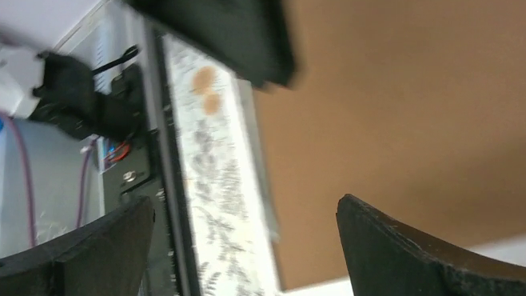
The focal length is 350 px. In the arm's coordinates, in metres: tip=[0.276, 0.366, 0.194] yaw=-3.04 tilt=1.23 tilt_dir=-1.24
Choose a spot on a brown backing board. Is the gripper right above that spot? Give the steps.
Brown backing board: pixel (426, 122)
Where the gripper would land: (360, 229)
Gap right in the picture ~ 0.060 m
Gap up in the picture ~ 0.080 m
Picture right, in the arm's axes = (cos(yaw), sin(yaw)) = (cos(-3.04), sin(-3.04)) = (-0.995, -0.101)
Picture up, in the arm's axes = (-sin(yaw), cos(yaw)) = (0.101, -0.995)
Move = gap right * picture right + gap up * picture up = 0.060 * (-0.995, -0.101) + 0.080 * (0.101, -0.995) = (-0.052, -0.086) m
New position = tip + move = (0.276, 0.366) + (-0.052, -0.086) = (0.224, 0.280) m
Length of the move = sqrt((-0.052)**2 + (-0.086)**2) = 0.100 m
Lined up (within 0.02 m)? 0.100 >= 0.02, so no
